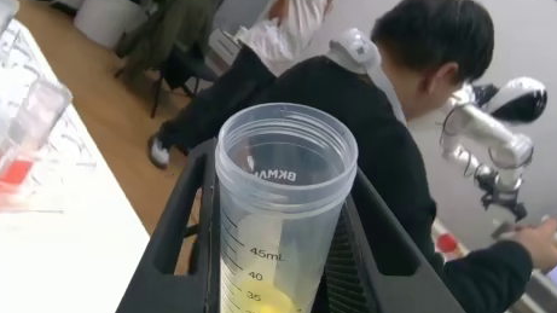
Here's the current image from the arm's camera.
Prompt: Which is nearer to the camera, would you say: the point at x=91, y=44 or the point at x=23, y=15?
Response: Pretty sure it's the point at x=23, y=15.

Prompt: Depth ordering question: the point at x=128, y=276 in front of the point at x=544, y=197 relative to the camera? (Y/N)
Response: Y

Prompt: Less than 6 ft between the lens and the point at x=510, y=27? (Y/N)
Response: N

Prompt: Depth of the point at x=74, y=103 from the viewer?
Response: About 6.5 ft from the camera.

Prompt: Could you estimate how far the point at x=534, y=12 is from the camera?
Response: Close to 9.0 ft.

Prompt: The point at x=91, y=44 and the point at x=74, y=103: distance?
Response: My estimate is 3.3 ft.

